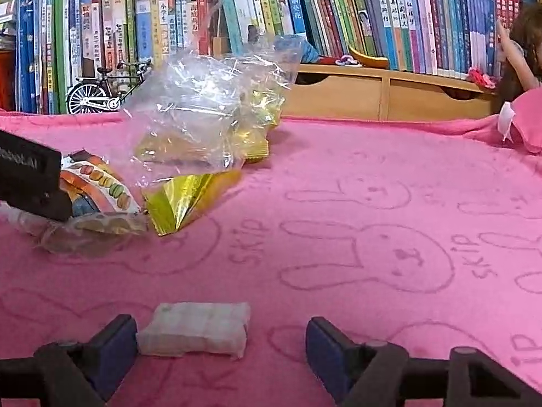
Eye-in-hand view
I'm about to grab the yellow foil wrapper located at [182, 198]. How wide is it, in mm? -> I'd put it at 27 mm.
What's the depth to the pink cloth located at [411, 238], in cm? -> Its depth is about 23.9 cm.
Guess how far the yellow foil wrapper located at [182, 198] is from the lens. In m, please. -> About 0.258 m.
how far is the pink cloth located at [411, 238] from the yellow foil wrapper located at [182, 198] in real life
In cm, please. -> approx 14.7 cm
